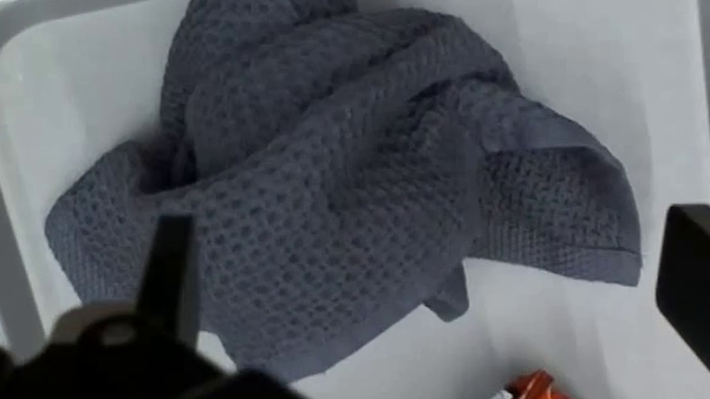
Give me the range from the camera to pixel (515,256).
13 inches

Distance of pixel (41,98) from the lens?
12 inches

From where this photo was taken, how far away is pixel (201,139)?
11 inches

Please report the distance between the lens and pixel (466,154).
11 inches

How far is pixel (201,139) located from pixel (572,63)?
5 inches

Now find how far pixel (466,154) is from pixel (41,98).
6 inches

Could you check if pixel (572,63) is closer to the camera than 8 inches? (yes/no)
No

